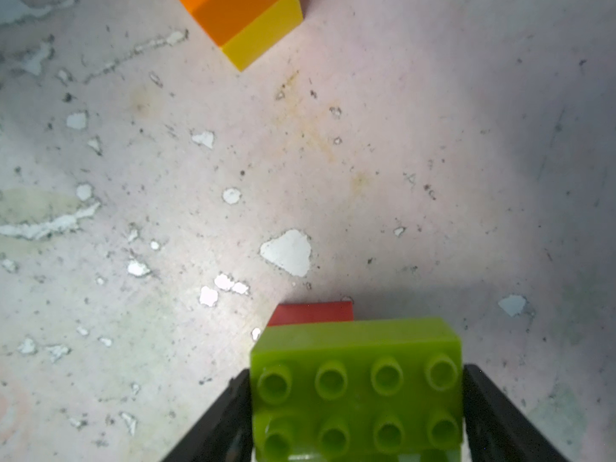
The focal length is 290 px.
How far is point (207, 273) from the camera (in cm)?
12.1
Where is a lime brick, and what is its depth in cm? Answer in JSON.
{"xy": [355, 388], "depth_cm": 8.5}
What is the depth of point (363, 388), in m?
0.085
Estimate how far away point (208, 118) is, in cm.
11.7
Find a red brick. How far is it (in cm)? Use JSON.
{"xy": [314, 313], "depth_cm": 11.6}
